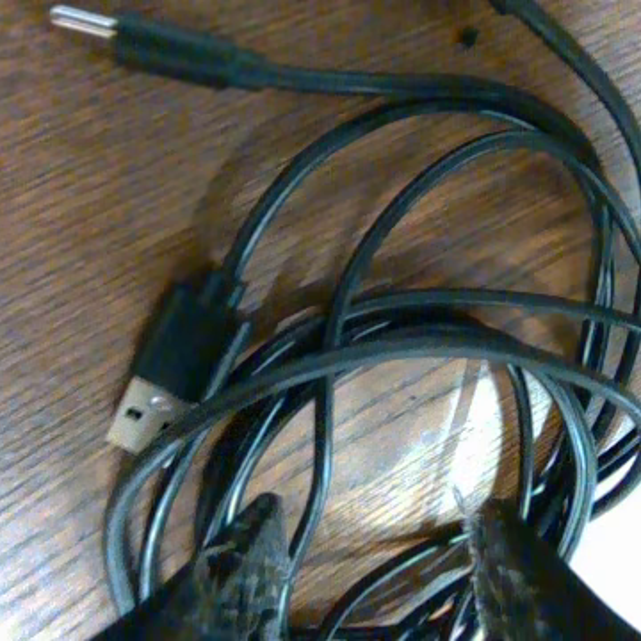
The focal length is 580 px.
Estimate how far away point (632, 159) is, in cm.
14.3
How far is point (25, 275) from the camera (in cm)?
8.9
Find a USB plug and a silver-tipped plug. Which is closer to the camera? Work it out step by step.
USB plug: pixel (196, 339), depth ≈ 10.3 cm
Silver-tipped plug: pixel (97, 27), depth ≈ 8.2 cm
Compare the depths: 8.2 < 10.3
Closer to the camera: silver-tipped plug
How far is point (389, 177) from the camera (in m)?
0.114
